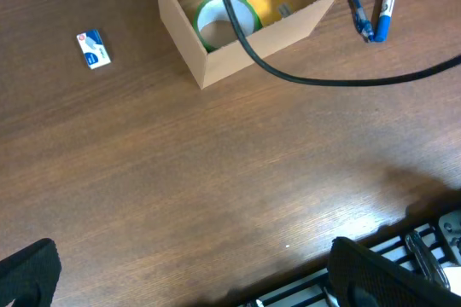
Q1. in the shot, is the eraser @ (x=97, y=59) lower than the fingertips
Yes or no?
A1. no

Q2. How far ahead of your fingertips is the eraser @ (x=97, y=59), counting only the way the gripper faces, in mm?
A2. about 344 mm

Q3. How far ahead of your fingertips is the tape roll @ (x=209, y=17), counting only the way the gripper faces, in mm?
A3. about 383 mm

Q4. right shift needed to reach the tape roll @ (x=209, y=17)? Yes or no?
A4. yes

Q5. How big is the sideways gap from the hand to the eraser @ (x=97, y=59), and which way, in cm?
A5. 14.3 cm to the left

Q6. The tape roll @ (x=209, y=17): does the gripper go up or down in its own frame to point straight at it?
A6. up

